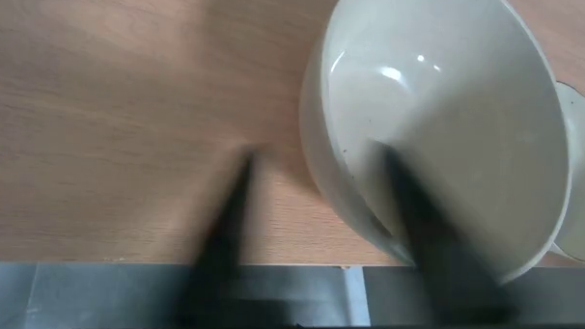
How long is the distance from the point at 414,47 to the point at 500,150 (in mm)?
73

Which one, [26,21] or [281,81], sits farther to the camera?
[281,81]

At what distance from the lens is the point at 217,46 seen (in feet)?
0.504

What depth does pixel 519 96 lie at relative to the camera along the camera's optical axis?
0.165 m

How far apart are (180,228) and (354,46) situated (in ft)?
0.406

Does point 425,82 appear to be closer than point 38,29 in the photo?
No

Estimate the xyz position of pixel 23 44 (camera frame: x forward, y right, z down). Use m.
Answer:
(0.118, -0.100, -0.045)

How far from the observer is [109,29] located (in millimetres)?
133

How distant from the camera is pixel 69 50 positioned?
4.90 inches

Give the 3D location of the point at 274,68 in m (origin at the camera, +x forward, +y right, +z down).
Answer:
(0.165, -0.009, -0.050)

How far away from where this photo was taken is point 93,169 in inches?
4.67

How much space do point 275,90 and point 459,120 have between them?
0.346ft

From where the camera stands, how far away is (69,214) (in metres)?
0.113

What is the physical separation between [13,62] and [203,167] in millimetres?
77

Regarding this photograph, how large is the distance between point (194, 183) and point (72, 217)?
4.4cm

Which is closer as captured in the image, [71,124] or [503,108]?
[71,124]

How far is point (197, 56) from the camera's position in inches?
5.81

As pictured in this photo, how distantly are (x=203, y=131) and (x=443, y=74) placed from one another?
13.5 cm

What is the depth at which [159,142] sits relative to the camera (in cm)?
13.1

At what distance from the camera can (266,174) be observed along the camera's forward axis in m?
0.150

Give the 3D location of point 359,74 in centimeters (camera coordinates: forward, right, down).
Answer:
(17.2, 3.7, -4.9)
